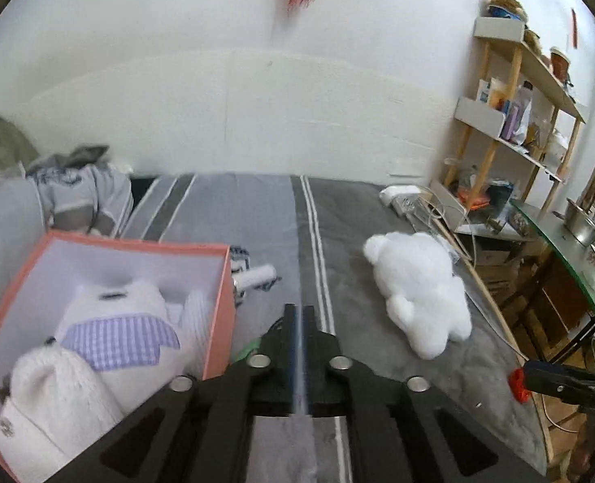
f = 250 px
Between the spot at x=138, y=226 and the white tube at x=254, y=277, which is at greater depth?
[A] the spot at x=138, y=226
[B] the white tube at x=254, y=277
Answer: [A] the spot at x=138, y=226
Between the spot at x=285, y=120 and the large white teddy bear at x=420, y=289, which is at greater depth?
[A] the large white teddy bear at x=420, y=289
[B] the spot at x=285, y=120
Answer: [B] the spot at x=285, y=120
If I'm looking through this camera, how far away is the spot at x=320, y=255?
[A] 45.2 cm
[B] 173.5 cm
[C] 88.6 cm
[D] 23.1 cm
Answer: [A] 45.2 cm
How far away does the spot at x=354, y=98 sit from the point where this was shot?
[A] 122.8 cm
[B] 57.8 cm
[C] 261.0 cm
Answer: [B] 57.8 cm
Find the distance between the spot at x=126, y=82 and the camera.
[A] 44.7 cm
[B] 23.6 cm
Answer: [A] 44.7 cm
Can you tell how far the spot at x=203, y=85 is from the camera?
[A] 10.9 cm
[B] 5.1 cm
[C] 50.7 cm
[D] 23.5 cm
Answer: [C] 50.7 cm
